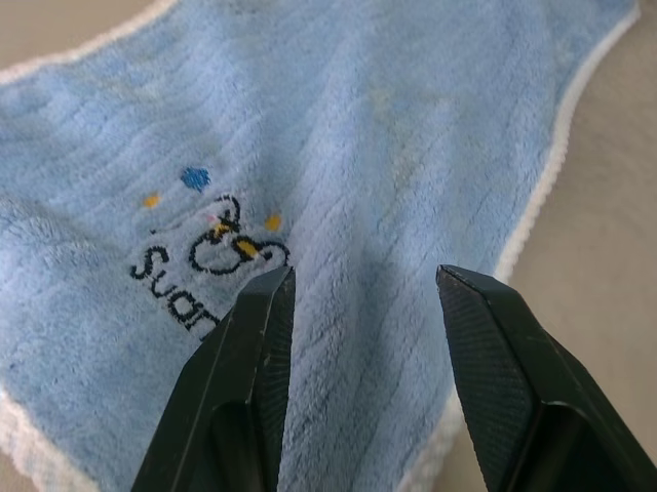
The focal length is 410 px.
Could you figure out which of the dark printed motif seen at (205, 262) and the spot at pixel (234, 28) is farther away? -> The spot at pixel (234, 28).
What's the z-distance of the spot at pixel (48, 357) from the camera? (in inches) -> About 4.0 in.
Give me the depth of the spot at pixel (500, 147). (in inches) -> About 6.9 in.
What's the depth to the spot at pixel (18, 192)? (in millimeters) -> About 127 mm.
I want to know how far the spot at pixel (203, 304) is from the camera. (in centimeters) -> About 12.3 cm.
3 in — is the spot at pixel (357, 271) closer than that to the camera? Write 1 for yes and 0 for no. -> 0
